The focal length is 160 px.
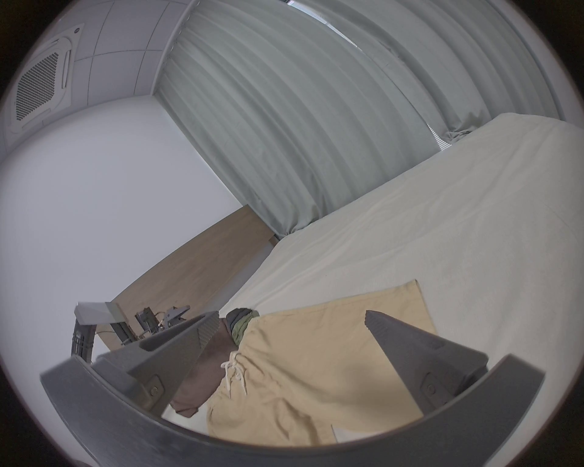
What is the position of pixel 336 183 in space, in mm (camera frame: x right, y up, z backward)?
(315, 349, -1042)

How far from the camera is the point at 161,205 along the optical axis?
1000mm

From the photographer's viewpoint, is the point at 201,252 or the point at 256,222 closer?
the point at 201,252

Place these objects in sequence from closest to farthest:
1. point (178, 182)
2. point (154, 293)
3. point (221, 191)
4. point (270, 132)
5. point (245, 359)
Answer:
point (245, 359) → point (154, 293) → point (270, 132) → point (178, 182) → point (221, 191)

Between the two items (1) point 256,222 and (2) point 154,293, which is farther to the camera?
(1) point 256,222

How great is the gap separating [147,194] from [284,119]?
117.0 centimetres

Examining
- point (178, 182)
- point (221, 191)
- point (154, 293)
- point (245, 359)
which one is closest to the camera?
point (245, 359)

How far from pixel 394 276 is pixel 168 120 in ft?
7.531

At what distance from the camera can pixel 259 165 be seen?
1.195 meters

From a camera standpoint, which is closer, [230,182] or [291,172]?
[291,172]

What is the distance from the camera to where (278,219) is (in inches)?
55.71

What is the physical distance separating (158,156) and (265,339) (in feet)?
5.501

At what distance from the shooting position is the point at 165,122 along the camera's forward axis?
3.956 feet

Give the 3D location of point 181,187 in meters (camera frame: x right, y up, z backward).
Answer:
(-0.940, 0.399, -1.158)

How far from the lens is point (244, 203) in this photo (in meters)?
1.460

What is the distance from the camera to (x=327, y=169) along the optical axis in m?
1.011

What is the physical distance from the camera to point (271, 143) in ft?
3.432

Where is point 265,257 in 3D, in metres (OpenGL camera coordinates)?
(-0.220, -0.203, -1.338)

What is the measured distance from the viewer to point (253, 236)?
1.347 m

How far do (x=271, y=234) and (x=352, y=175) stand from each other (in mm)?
872

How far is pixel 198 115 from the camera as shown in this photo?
112.9 centimetres

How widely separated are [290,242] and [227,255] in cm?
48.7

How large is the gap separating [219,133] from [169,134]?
0.653 m
